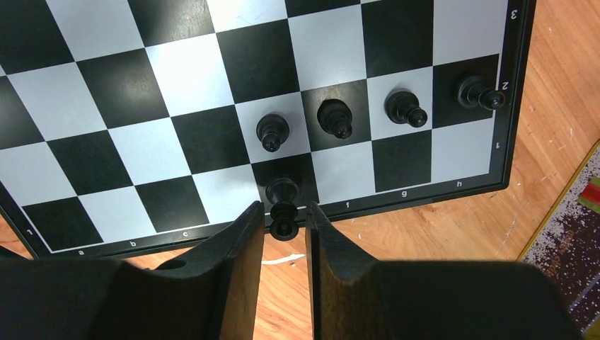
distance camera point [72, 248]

about 0.175 m

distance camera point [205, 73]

about 0.137 m

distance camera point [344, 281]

about 0.041 m

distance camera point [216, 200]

about 0.165 m

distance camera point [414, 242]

about 0.209 m

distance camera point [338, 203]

about 0.171 m

